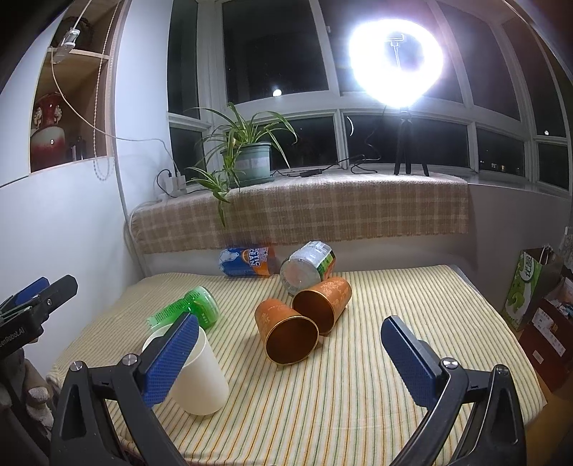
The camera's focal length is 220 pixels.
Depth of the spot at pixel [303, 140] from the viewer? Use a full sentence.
The z-distance from the camera to the spot at pixel [303, 140] is 44.9 in.
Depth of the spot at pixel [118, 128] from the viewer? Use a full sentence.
The z-distance from the camera to the spot at pixel [118, 128] is 18.3 in.
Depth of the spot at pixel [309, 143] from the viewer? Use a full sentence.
The z-distance from the camera to the spot at pixel [309, 143] is 44.9 in.
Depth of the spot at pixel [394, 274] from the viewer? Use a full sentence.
The z-distance from the camera to the spot at pixel [394, 274] is 17.3 in.
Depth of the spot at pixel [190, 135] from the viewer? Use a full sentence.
The z-distance from the camera to the spot at pixel [190, 135] is 38.3 in.
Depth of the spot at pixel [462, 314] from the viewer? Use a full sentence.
The z-distance from the camera to the spot at pixel [462, 314] is 10.9 in.
